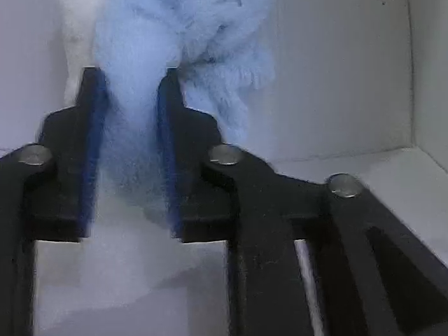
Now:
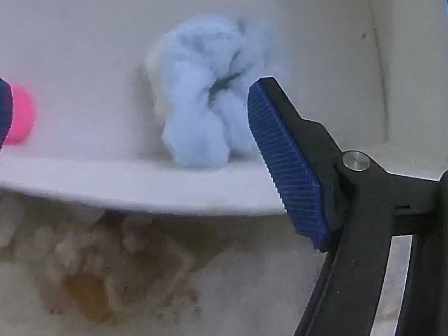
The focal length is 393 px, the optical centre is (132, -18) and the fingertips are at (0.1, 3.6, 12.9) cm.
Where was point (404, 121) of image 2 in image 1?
[441, 124]
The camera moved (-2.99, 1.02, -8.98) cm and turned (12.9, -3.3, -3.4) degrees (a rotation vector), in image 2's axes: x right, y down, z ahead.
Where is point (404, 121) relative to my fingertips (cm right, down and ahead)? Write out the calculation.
Same point in image 1: (441, 124)
Lens distortion: too large to triangulate
Depth ~ 17.3 cm
Right of the camera ~ 15.4 cm
Down from the camera ~ 7.9 cm
Offset = (right, down, depth) - fingertips = (15.4, 7.9, 17.3) - (0.1, 3.6, 12.9) = (15.3, 4.3, 4.4) cm
Is that point where the fingertips would close? no
